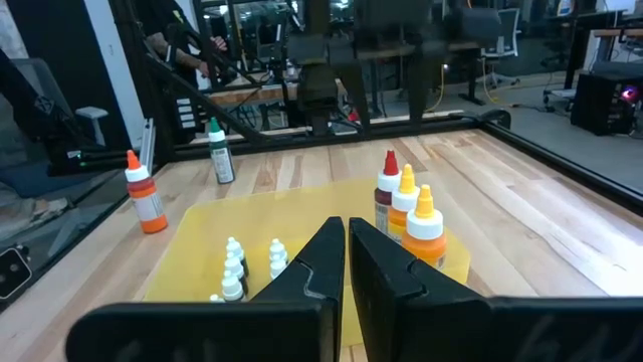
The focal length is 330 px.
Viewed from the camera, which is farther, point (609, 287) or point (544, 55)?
point (544, 55)

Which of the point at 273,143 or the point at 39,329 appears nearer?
the point at 39,329

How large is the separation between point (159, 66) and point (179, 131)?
0.165m

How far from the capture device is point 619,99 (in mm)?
2856

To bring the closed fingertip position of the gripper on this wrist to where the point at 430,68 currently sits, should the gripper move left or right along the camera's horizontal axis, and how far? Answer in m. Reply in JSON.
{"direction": "right", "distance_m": 0.088}

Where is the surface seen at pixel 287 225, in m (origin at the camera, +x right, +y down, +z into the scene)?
(-0.041, 0.057, 0.411)

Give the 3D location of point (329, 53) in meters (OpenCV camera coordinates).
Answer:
(0.008, -0.114, 0.293)

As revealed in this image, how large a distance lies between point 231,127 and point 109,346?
2.489 feet

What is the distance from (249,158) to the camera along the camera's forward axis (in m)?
0.728

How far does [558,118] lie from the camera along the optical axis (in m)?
3.547

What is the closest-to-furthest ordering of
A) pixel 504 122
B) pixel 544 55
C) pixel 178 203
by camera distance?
pixel 178 203
pixel 504 122
pixel 544 55

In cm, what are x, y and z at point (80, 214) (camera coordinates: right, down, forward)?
(-171.1, 24.5, 231.7)

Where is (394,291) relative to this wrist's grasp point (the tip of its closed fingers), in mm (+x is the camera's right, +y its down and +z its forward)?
(4, 3, -46)

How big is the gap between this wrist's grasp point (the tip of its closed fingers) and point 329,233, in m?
0.020

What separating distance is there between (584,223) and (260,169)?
51.8 centimetres

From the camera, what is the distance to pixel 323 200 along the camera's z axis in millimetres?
404

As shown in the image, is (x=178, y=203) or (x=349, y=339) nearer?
(x=349, y=339)

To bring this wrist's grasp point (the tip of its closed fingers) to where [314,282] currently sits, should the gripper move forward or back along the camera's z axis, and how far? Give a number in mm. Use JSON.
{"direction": "back", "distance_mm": 45}

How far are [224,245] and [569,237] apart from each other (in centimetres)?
39.8

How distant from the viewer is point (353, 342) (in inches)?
10.58

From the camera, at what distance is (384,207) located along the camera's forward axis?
1.022 ft

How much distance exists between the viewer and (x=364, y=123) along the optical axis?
12.47 inches

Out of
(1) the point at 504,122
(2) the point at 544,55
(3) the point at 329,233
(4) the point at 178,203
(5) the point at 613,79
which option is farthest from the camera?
(2) the point at 544,55

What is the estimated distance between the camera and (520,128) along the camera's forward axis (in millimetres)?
3401

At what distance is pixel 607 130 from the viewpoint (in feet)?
9.680

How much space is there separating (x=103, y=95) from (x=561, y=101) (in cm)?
488.5

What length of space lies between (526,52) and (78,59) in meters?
5.224
